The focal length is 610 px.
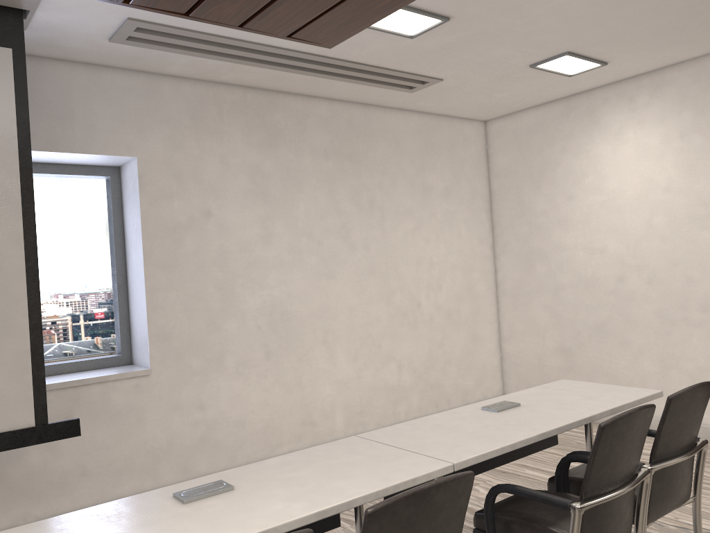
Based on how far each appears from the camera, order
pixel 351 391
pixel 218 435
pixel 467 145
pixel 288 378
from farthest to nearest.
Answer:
pixel 467 145, pixel 351 391, pixel 288 378, pixel 218 435

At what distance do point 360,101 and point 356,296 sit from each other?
167cm

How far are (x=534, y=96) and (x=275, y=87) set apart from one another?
2333 millimetres

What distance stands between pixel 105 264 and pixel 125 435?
1208 mm

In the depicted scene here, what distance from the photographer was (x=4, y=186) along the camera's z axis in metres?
3.08

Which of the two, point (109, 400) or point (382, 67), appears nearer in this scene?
point (109, 400)

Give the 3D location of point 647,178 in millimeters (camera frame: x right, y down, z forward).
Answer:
(2386, -717, 5009)

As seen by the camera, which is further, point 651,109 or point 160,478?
point 651,109

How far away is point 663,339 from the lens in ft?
16.3

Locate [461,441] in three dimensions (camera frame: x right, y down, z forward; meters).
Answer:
(0.42, 0.69, 2.42)

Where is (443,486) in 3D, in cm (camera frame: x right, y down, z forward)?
(23, 56, 157)

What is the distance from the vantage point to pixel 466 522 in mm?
3526

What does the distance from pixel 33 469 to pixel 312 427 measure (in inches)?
78.2

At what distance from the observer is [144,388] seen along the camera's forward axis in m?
4.09

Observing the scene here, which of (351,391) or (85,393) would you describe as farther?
(351,391)

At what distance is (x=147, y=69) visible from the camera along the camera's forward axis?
413 centimetres

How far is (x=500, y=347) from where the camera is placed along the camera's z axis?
6.29m

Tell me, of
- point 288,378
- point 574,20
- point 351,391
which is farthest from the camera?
point 351,391

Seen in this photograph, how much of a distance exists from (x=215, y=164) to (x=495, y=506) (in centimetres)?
305

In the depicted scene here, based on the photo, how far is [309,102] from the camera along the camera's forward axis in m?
5.00

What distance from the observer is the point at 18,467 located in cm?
362

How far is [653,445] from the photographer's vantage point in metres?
2.44

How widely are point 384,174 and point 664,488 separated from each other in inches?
140
